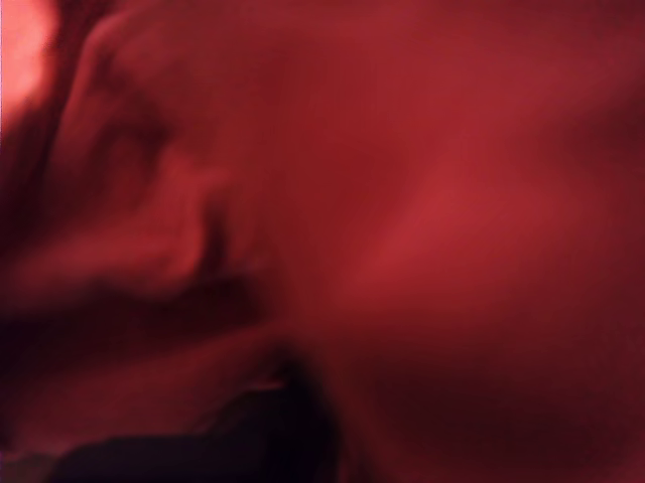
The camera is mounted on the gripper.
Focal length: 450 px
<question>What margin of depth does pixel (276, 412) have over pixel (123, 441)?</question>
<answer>29 mm</answer>
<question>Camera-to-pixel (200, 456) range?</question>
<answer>55 mm</answer>
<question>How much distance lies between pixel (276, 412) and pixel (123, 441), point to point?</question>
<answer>34 mm</answer>
